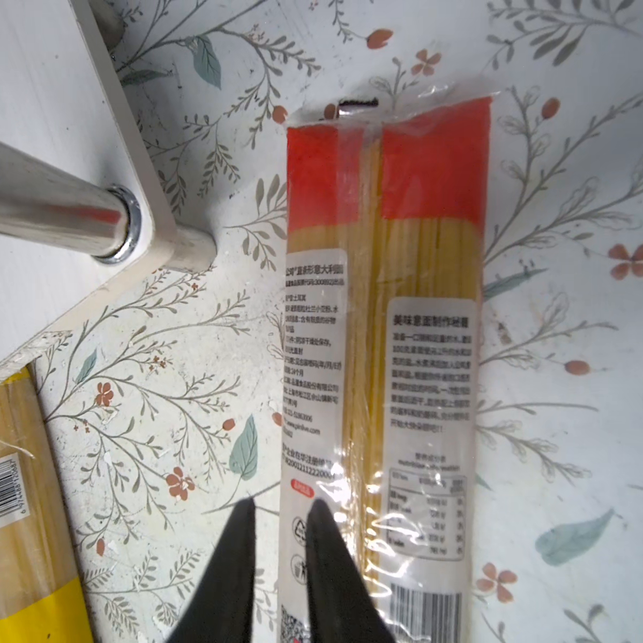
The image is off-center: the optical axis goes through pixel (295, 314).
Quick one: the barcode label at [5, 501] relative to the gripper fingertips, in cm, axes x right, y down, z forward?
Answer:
(-17.4, 6.1, 13.4)
